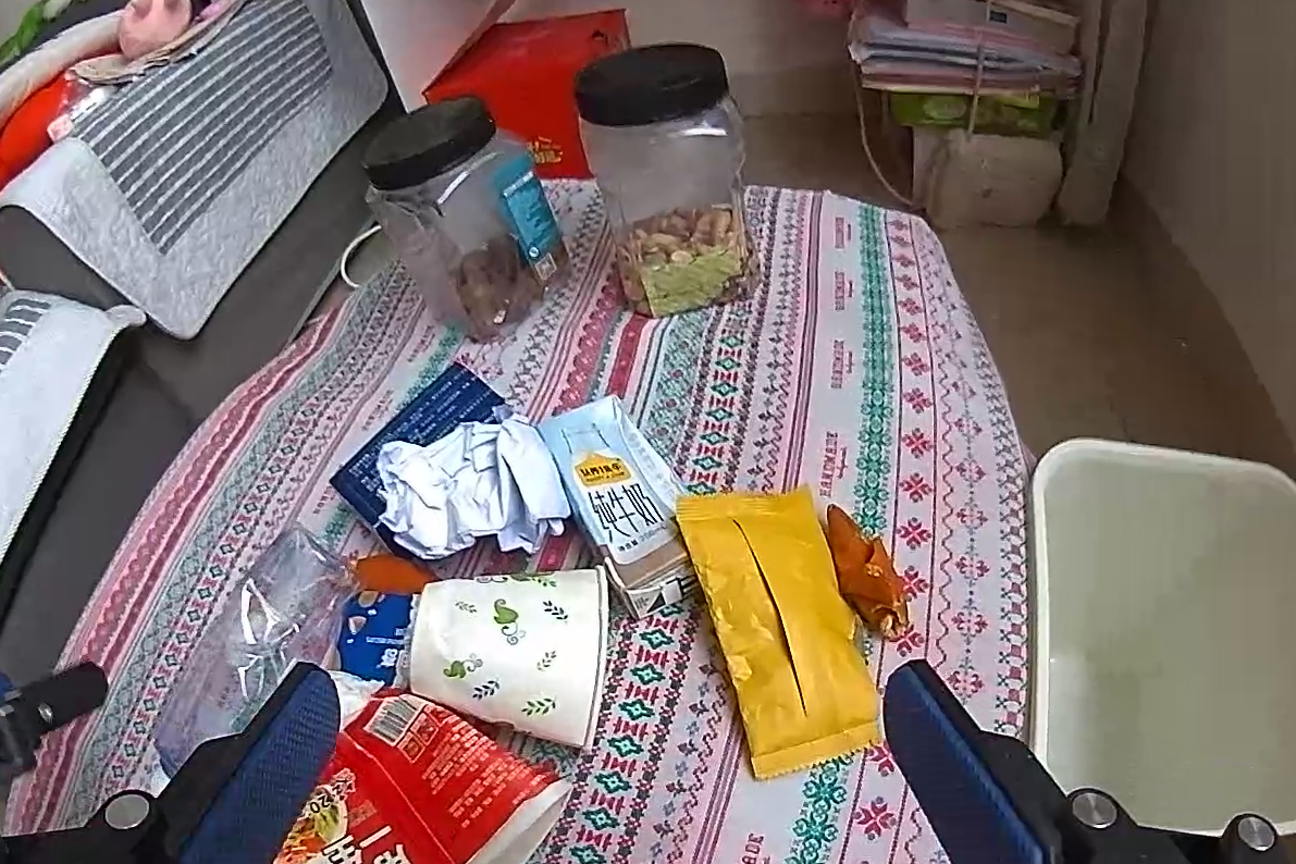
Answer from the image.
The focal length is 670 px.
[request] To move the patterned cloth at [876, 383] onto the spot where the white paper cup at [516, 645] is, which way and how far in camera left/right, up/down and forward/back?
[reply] 19.4 cm left, 12.6 cm down, 10.4 cm back
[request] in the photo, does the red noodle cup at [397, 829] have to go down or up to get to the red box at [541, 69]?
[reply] Up
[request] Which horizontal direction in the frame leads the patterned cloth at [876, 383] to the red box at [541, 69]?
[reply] Left
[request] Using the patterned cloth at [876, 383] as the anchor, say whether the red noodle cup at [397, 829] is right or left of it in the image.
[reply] Left
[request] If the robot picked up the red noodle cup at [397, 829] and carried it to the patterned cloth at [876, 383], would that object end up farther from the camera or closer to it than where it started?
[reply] Farther
